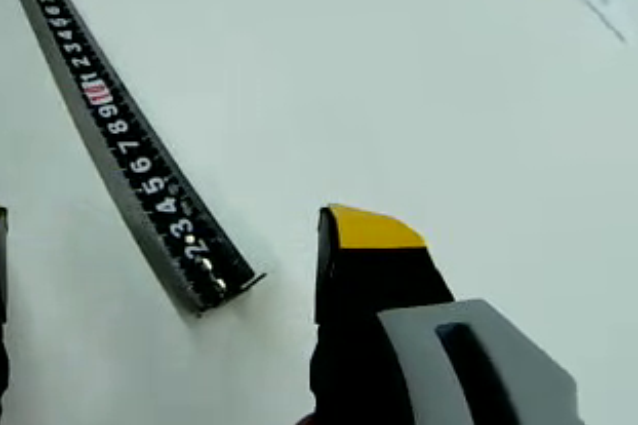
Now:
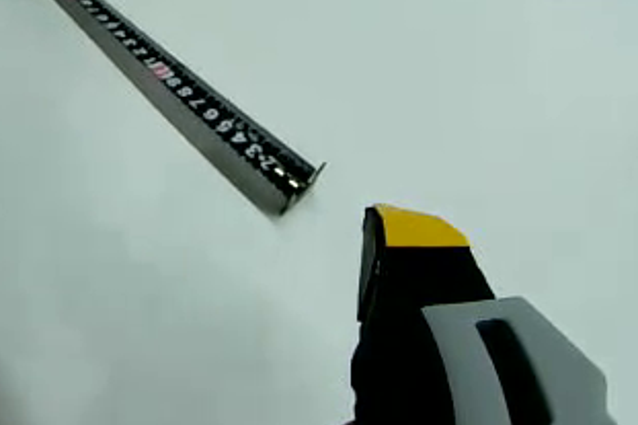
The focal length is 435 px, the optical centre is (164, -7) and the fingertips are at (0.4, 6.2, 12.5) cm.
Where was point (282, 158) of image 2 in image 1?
[215, 247]
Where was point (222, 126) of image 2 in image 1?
[150, 184]
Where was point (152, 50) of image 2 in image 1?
[97, 62]
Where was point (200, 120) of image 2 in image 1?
[122, 171]
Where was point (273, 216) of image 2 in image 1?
[189, 315]
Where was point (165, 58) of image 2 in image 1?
[108, 76]
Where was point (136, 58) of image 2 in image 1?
[72, 71]
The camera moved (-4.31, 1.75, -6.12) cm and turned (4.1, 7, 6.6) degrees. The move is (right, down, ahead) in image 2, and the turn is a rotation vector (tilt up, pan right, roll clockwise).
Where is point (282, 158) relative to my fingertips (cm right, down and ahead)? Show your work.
Match in image 1: (215, 247)
Lens distortion: too large to triangulate
Depth by eye ≈ 18.7 cm
Right of the camera ≈ 5.5 cm
Down from the camera ≈ 7.7 cm
Offset = (right, down, depth) - fingertips = (5.5, 7.7, 18.7) - (0.4, 6.2, 12.5) = (5.1, 1.5, 6.2) cm
Is that point where the fingertips would close? no
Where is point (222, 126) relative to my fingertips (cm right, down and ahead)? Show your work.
Match in image 1: (150, 184)
Lens distortion: large, but it has little effect on this depth
Without the rotation = (150, 184) rotated by (-4.1, -7, -6.6) degrees = (120, 228)
Disparity in x = 120 - 222 = -102 px
Pixels from centre = 120 - 164 = -44 px
Depth = (focal length · move right - pixels from centre · move ahead) / disparity = (435 · (-4.31) - (-44) · (-6.12)) / (-102) = (-1874.85 - 269.28) / (-102) = -2144.13 / (-102) = 21.0 cm
Right of the camera ≈ 2.9 cm
Down from the camera ≈ 6.7 cm
Offset = (right, down, depth) - fingertips = (2.9, 6.7, 21.0) - (0.4, 6.2, 12.5) = (2.5, 0.5, 8.5) cm
Is that point where the fingertips would close? no
